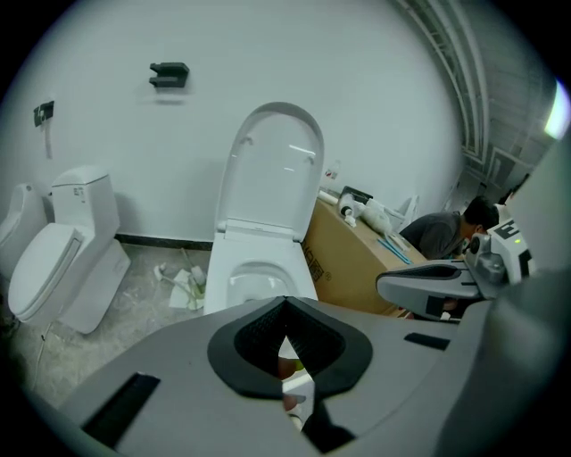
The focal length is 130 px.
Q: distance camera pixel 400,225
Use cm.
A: 105.1cm
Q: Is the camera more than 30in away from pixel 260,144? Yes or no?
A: no
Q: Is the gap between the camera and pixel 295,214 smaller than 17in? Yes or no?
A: no
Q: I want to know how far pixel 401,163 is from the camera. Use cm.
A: 96.6cm
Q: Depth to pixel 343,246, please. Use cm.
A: 45.1cm
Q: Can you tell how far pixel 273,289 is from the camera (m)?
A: 0.585m
